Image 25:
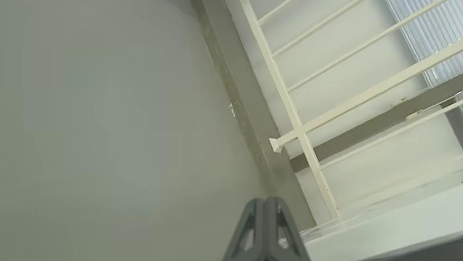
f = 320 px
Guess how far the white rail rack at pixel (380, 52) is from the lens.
~122.3 cm
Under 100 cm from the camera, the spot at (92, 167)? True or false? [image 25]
true
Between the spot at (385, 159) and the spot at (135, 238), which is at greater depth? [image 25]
the spot at (385, 159)
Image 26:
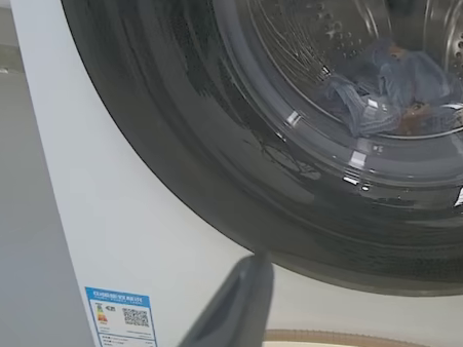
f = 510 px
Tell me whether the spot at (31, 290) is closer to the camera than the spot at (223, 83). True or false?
false
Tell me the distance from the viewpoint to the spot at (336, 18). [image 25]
~130.8 cm
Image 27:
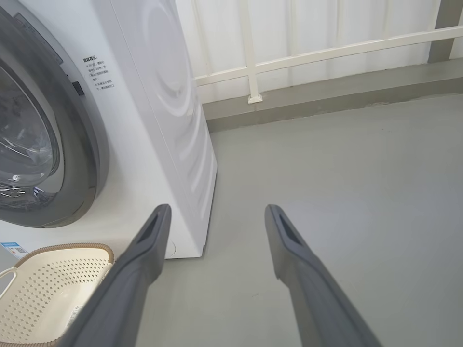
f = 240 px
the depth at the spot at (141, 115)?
~35.8 cm
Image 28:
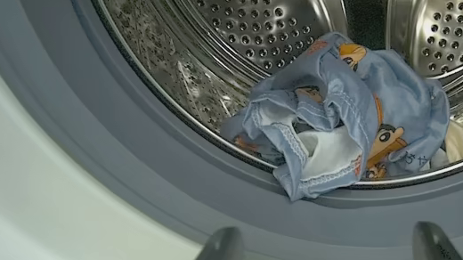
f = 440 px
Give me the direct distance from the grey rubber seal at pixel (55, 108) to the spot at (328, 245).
~14.5 cm
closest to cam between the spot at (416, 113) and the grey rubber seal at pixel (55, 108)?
the grey rubber seal at pixel (55, 108)
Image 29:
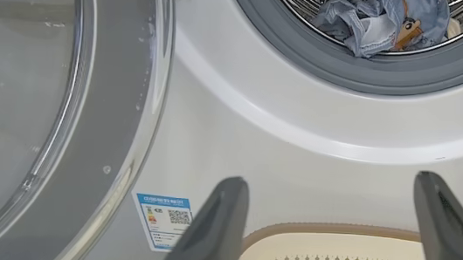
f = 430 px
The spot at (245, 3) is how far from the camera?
~39.5 cm
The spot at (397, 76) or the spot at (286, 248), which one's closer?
the spot at (397, 76)
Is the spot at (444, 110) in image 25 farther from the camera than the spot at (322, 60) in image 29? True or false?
true
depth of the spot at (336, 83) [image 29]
~42.1 cm
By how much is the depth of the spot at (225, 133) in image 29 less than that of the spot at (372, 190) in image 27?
18.6 cm
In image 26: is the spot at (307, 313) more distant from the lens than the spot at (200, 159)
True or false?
true
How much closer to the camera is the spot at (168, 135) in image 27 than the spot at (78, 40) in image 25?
43.7 cm
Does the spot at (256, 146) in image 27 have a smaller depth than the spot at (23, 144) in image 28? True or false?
false
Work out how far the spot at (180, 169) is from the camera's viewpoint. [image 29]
~51.8 cm
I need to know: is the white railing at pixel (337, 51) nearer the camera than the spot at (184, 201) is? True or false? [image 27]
false
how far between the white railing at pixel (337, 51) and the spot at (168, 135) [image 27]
~90.3 cm
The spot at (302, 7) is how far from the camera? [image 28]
~51.7 cm
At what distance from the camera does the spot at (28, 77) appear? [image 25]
~73.0 cm
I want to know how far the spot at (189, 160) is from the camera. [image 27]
~55.2 cm
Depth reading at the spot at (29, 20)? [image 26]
~42.4 cm
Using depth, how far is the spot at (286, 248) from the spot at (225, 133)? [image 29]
~15.7 cm
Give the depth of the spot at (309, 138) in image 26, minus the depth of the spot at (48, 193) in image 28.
18.8 cm
